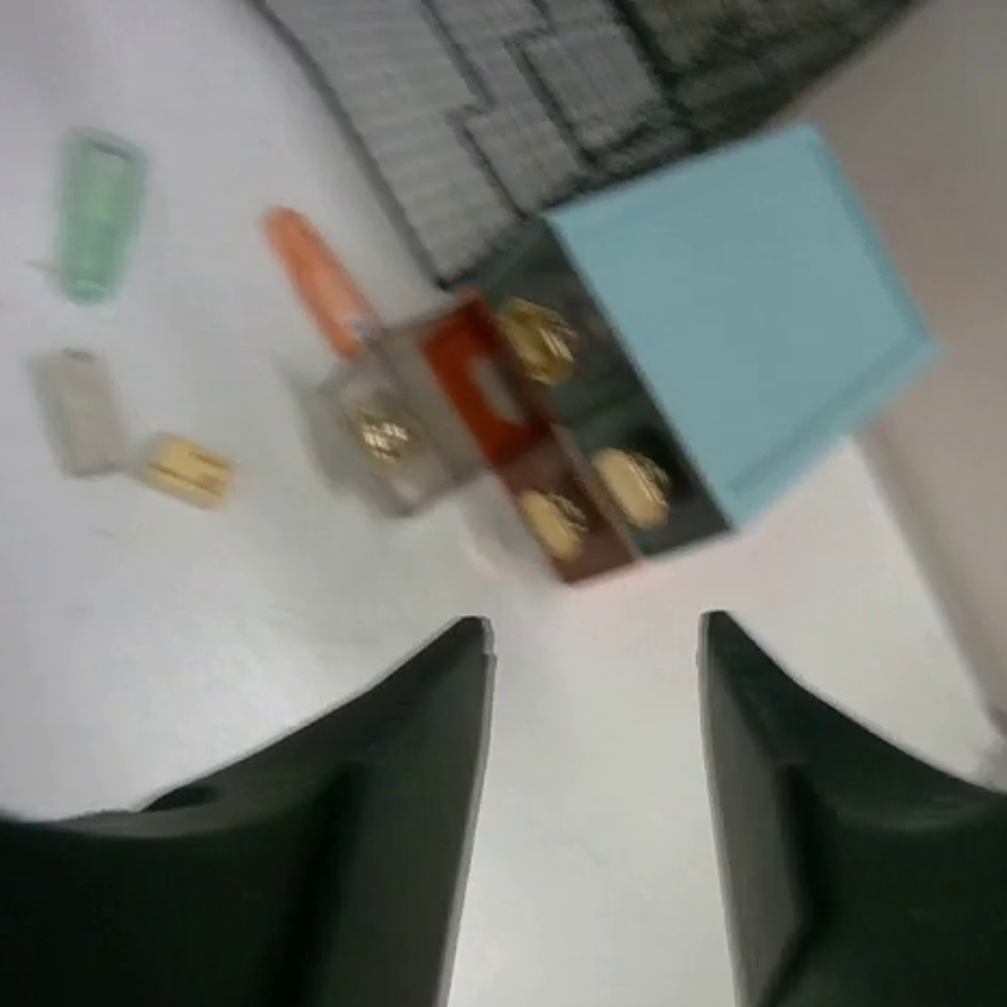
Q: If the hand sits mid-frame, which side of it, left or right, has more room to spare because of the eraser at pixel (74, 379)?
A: Right.
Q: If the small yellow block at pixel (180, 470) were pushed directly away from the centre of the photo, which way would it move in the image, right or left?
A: Left.
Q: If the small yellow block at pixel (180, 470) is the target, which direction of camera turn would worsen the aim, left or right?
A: Right.
